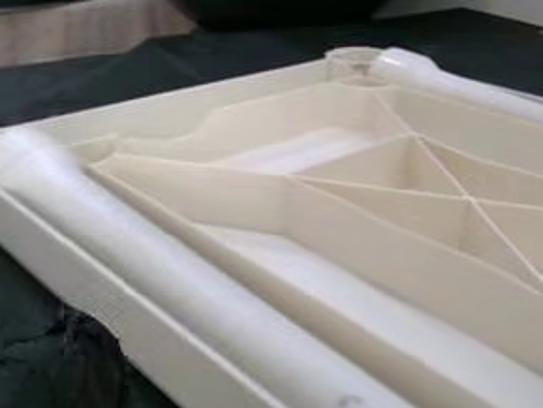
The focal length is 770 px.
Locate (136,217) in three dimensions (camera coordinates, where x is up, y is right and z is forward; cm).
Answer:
(-0.6, -5.4, 31.1)

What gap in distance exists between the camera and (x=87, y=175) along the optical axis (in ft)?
1.175

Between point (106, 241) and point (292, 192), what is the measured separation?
0.325 feet

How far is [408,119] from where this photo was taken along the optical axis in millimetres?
504

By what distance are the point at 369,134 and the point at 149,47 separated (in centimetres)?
31.6

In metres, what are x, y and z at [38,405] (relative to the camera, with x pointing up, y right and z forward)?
(-0.020, -0.023, 0.076)

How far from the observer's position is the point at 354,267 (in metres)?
0.322

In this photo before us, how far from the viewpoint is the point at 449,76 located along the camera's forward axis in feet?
1.698

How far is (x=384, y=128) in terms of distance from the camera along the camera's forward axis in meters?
0.502

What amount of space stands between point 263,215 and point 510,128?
177mm

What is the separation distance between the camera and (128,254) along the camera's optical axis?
28.4 centimetres

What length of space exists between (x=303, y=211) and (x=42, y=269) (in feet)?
0.388

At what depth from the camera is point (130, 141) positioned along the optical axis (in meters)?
0.449

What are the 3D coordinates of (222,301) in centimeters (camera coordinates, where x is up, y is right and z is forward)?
(-3.0, -1.5, 23.3)

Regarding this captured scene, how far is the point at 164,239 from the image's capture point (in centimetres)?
28.8

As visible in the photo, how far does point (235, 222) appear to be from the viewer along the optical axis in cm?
36.4

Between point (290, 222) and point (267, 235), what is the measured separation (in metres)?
0.012

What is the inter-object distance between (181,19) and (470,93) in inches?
20.25
